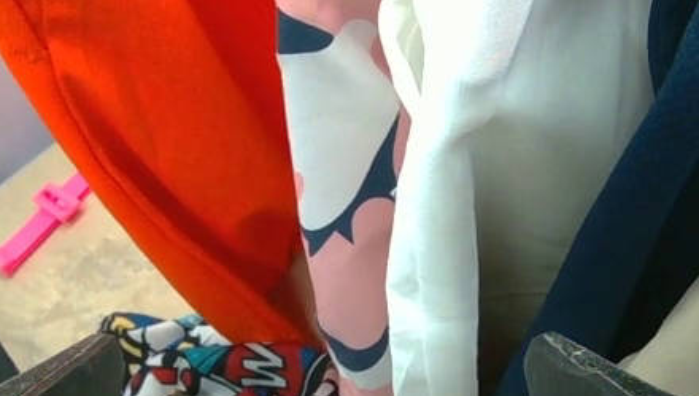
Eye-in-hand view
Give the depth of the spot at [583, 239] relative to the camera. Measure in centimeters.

About 14.2 cm from the camera.

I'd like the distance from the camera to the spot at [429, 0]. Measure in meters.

0.133 m, roughly.

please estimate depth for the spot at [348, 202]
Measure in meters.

0.208 m from the camera.

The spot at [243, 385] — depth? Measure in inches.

Roughly 18.2 in from the viewpoint.

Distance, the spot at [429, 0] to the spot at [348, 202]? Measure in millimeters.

The distance is about 85 mm.

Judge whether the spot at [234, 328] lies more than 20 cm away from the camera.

Yes.

